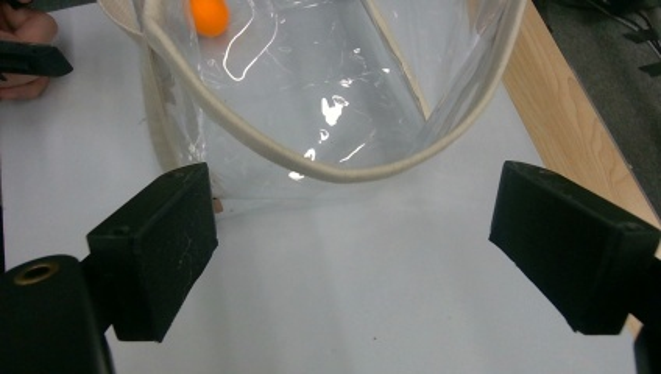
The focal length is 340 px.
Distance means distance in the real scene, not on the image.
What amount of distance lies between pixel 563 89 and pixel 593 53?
117.9 cm

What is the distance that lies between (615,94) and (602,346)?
128.4cm

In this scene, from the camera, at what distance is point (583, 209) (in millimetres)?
72

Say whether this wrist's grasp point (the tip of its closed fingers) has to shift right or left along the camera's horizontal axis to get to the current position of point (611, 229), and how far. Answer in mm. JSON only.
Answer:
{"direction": "right", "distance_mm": 46}

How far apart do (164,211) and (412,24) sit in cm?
37.0

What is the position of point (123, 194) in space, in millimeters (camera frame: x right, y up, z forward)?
(-188, -7, 308)

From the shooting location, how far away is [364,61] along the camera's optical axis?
1.161 ft

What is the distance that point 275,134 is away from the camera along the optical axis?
32.9 cm

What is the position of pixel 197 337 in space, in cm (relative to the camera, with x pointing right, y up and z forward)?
(-10.9, -12.4, 27.8)

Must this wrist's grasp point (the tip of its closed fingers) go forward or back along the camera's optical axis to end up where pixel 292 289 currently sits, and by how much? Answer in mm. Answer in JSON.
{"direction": "forward", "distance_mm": 179}

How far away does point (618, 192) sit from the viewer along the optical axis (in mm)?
344

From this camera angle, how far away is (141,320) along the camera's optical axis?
6.8cm

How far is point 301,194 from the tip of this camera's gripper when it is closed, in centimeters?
20.5

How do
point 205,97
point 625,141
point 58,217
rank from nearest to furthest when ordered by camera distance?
point 205,97 < point 58,217 < point 625,141

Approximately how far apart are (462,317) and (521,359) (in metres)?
0.06

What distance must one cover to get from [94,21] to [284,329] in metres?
0.37

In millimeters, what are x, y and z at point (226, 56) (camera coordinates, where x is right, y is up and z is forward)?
(-108, 136, 353)

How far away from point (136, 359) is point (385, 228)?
0.23m

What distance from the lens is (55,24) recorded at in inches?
11.88

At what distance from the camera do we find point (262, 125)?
0.33 meters

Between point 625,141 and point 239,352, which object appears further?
point 625,141

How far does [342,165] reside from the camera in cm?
32.3

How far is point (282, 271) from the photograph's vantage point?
295mm

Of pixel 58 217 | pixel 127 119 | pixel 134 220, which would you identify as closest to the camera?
pixel 134 220

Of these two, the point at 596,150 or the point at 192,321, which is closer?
the point at 192,321

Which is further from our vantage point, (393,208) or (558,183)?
(393,208)

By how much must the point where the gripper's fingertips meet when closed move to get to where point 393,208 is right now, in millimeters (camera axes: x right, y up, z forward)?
(50, -13, 201)
